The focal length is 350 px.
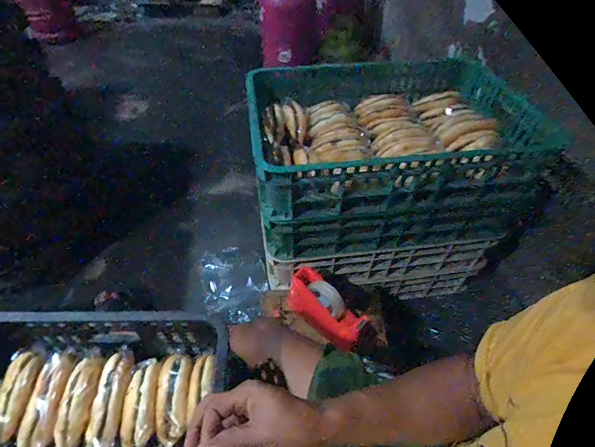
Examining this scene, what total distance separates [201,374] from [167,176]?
66.3 cm

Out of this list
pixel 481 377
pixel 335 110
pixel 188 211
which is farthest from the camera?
pixel 188 211

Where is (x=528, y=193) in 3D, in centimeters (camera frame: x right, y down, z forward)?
(49.0, -6.4, 73.4)

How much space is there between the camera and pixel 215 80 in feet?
2.772

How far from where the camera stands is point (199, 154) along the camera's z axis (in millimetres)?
1005

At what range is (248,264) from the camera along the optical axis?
110.4 cm

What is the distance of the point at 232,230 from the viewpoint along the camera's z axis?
1097 mm

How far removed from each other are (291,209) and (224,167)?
1.307ft

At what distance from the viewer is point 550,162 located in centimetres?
67.5

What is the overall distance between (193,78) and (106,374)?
680mm

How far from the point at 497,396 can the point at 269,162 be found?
47.4cm

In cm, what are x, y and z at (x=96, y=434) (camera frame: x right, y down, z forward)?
(-29.5, 31.0, 50.9)

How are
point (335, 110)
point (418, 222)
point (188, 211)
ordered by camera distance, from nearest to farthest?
point (418, 222), point (335, 110), point (188, 211)

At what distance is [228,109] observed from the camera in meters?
0.895

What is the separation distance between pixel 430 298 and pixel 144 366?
779 millimetres

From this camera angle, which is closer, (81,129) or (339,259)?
(339,259)

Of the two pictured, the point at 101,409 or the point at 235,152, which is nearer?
the point at 101,409

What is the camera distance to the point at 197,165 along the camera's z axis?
1026 mm

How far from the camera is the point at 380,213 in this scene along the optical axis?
755 mm

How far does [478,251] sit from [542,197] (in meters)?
0.199

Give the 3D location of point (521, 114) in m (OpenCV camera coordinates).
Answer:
(0.474, -0.229, 0.732)

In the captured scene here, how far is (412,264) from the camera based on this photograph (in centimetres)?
89.4

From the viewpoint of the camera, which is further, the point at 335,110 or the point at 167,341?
the point at 335,110
